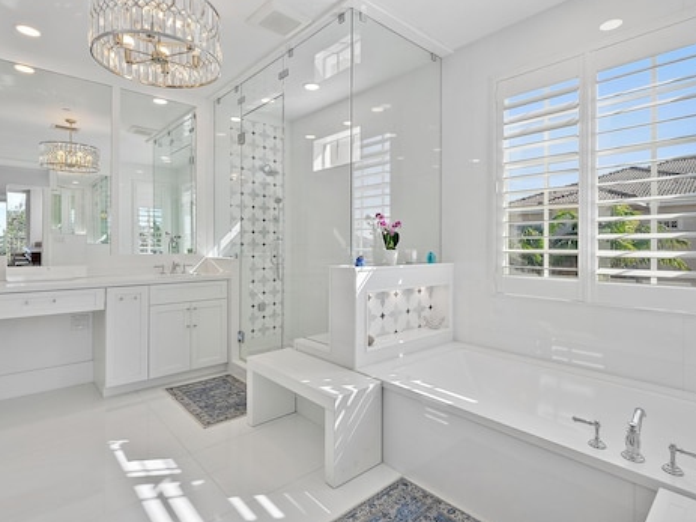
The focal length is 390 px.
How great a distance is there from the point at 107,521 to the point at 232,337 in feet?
6.65

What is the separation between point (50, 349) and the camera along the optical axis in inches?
123

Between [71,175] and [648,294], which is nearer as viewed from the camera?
[648,294]

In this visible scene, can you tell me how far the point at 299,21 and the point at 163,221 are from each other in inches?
86.9

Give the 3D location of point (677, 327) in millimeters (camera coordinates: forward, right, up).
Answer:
(2049, 1679, -335)

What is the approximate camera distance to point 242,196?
355cm

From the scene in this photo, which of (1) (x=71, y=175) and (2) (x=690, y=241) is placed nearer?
(2) (x=690, y=241)

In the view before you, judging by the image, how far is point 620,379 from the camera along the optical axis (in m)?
2.17

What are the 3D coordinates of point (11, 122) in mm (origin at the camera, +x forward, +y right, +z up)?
(2894, -2643, 1086)

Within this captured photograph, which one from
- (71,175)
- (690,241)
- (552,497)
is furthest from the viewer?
(71,175)

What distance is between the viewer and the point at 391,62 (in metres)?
2.75

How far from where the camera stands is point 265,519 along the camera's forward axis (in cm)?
173

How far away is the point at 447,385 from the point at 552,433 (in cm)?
93

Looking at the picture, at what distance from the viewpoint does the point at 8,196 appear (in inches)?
114

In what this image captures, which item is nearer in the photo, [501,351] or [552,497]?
[552,497]

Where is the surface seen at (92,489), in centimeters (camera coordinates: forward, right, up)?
(190, -128, -114)

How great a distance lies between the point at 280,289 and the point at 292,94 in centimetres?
159

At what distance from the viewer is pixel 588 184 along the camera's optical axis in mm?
2283

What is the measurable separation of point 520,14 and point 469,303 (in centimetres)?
196

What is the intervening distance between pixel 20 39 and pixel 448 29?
10.1 ft

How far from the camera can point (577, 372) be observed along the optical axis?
2306 millimetres

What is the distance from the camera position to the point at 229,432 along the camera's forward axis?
8.26 ft

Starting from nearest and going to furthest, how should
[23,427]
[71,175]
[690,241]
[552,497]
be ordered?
[552,497] → [690,241] → [23,427] → [71,175]
